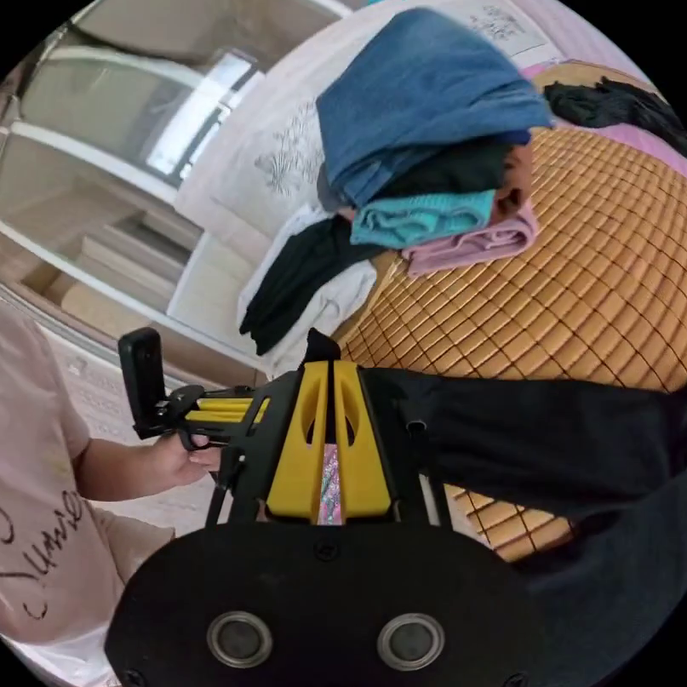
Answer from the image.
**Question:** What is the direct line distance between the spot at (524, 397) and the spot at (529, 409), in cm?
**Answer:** I get 1.2 centimeters.

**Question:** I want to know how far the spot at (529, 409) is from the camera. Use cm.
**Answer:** Its depth is about 16.5 centimeters.

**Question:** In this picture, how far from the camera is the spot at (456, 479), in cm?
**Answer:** Roughly 18.1 centimeters.

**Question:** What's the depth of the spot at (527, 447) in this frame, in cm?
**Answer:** I'd say 15.0 centimeters.

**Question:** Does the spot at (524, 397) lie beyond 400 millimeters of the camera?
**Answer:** no

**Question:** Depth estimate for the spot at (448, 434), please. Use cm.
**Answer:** The depth is 20.6 centimeters.

